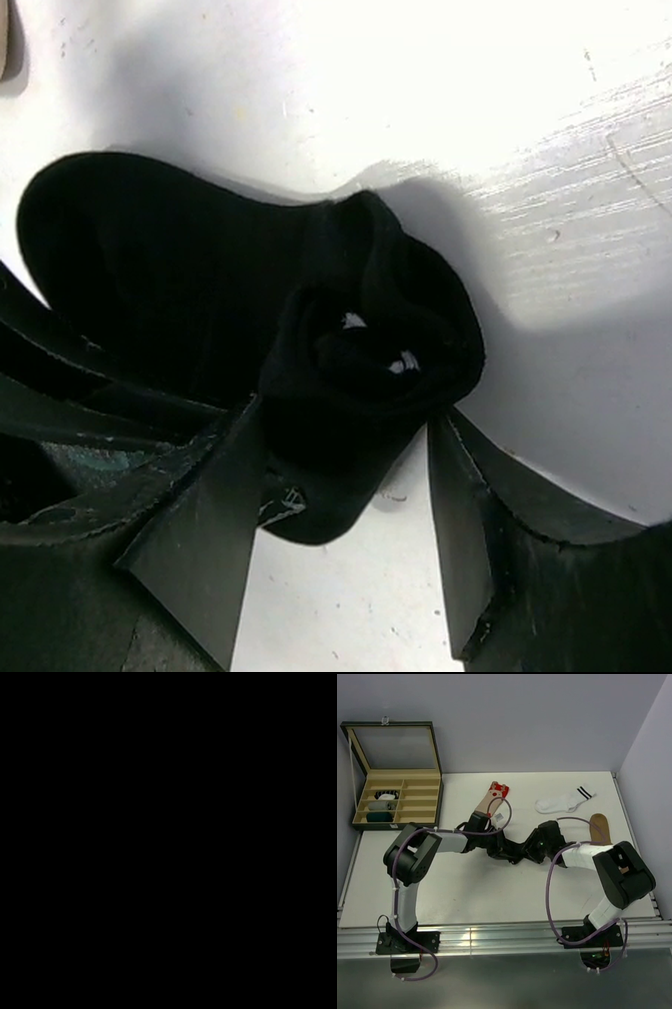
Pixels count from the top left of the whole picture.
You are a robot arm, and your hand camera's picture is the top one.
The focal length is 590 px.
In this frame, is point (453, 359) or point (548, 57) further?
point (453, 359)

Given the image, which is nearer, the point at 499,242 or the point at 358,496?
the point at 499,242

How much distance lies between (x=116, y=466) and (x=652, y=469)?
5.22 inches

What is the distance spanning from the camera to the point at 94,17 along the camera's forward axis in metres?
0.190

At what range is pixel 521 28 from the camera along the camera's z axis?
0.334 ft

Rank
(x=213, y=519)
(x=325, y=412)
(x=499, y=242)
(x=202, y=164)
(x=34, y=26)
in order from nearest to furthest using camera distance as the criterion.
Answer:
(x=213, y=519) → (x=499, y=242) → (x=325, y=412) → (x=202, y=164) → (x=34, y=26)

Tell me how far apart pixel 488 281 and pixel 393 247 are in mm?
23

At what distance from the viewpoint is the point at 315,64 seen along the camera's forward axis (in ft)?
0.449

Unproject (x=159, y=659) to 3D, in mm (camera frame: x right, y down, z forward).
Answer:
(-23, 43, 77)

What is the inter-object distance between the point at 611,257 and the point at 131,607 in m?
0.096

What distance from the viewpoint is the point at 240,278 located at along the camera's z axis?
0.174 meters

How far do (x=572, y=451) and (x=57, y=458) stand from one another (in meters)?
0.134

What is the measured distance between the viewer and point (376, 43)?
0.124 m

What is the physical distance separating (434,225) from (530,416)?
0.161 ft

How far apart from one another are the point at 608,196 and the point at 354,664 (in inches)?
8.65

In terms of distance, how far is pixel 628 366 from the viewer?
0.112 meters

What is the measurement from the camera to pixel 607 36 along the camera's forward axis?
9.3 centimetres

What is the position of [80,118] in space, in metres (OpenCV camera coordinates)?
(-0.094, -0.081, 0.220)

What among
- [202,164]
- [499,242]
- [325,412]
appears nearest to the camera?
[499,242]

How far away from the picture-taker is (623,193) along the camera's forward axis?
0.101 metres

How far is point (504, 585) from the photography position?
0.066m

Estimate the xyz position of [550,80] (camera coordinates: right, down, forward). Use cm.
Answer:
(3.8, -4.6, 10.2)
